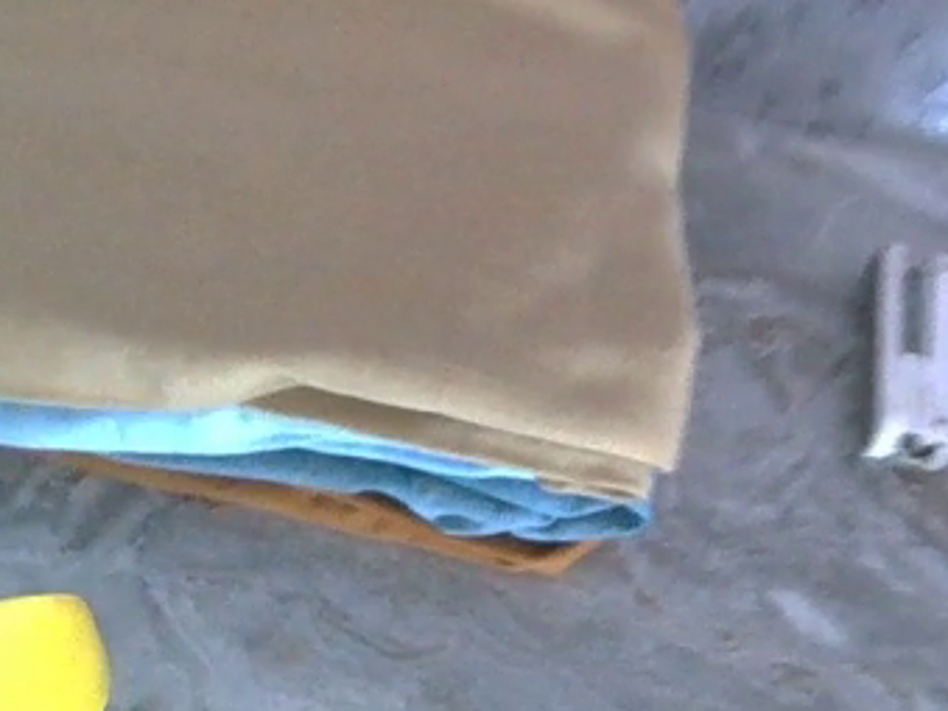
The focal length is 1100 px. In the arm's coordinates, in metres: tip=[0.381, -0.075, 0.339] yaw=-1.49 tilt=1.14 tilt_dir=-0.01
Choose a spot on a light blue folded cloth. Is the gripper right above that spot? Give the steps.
Light blue folded cloth: pixel (418, 463)
Spot straight below the gripper: below the picture
Gap right in the picture ≈ -0.026 m
Gap up in the picture ≈ 0.136 m
Picture right, in the arm's axes = (cos(yaw), sin(yaw)) = (cos(-1.49), sin(-1.49)) = (0.081, -0.997)
Picture up, in the arm's axes = (-sin(yaw), cos(yaw)) = (0.997, 0.081)
Move = gap right * picture right + gap up * picture up = -0.026 * (0.081, -0.997) + 0.136 * (0.997, 0.081) = (0.133, 0.037) m
Goal = tip + move = (0.381, -0.075) + (0.133, 0.037) = (0.514, -0.038) m
Length of the move = sqrt(0.133^2 + 0.037^2) = 0.138 m
Lined up (within 0.02 m)? 0.138 >= 0.02, so no
